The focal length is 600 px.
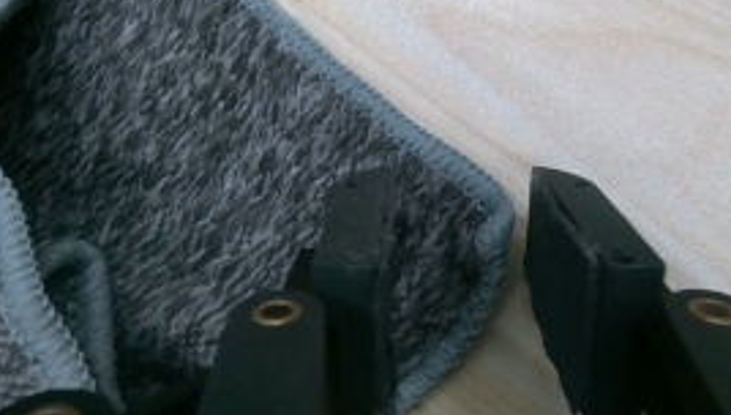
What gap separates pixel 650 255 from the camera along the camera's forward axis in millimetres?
68

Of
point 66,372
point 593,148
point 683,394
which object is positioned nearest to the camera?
point 683,394

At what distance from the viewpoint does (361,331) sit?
7.2cm

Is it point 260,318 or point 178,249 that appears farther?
point 178,249

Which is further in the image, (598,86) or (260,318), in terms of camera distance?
(598,86)

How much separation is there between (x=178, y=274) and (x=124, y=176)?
20 millimetres

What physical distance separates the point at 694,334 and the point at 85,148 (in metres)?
0.10

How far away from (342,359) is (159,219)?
0.149ft

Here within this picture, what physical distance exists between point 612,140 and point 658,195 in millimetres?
14

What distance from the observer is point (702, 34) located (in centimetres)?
11.7

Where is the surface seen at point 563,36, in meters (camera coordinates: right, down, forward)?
(0.042, -0.036, 0.121)

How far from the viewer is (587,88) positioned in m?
0.12

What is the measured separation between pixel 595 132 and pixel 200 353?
83mm

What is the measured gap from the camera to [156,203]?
0.10m

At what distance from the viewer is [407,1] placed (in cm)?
12.6

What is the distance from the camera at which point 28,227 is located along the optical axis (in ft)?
0.34

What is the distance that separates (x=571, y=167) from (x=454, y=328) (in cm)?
3.9

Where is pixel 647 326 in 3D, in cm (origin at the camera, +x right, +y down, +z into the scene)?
(3.3, 1.4, 6.8)

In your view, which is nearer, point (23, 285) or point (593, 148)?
point (23, 285)

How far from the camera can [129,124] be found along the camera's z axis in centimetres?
10.6

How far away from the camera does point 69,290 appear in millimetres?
100

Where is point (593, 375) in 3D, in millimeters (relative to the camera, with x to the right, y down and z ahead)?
(27, 20, 70)

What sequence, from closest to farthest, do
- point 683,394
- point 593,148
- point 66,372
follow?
point 683,394 < point 66,372 < point 593,148
